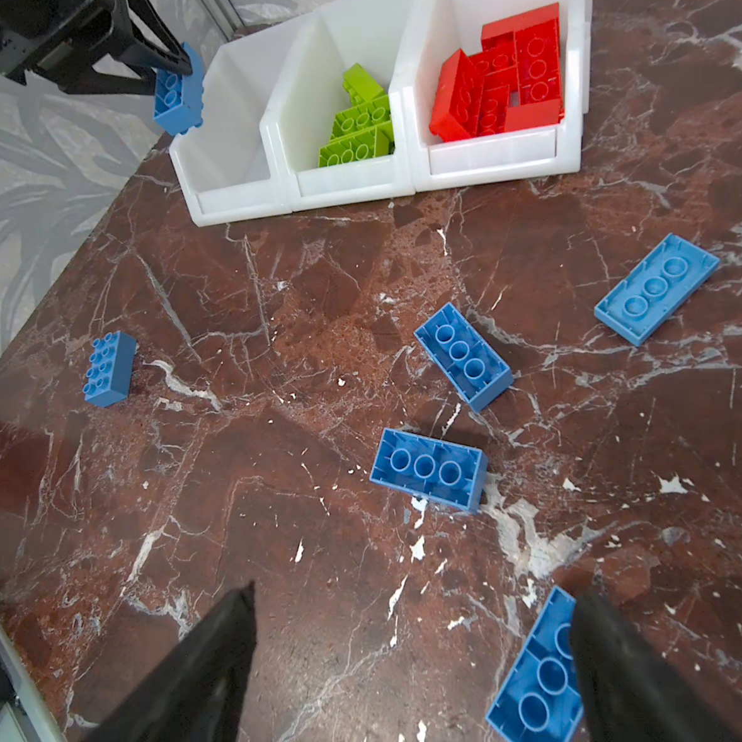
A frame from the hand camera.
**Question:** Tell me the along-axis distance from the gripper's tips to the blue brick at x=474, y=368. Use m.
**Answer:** Counting only the direction the gripper points, the blue brick at x=474, y=368 is ahead of the jaw tips by 0.178 m.

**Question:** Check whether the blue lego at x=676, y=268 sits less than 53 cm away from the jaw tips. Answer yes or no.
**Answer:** Yes.

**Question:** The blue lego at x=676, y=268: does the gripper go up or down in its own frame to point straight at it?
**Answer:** For pointing at the blue lego at x=676, y=268, the required vertical shift in gripper coordinates is up.

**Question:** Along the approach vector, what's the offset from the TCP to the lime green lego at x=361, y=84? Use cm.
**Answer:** In the pointing direction, the distance still to close between the jaws and the lime green lego at x=361, y=84 is 41.3 cm.

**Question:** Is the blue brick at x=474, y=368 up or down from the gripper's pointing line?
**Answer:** To aim directly at the blue brick at x=474, y=368, the end effector must shift, in its own frame, down.

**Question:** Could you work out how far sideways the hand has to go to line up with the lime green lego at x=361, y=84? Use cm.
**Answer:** The side-to-side move that centers the gripper on the lime green lego at x=361, y=84 is 3.7 cm to the left.

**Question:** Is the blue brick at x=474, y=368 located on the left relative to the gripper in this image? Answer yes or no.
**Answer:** No.

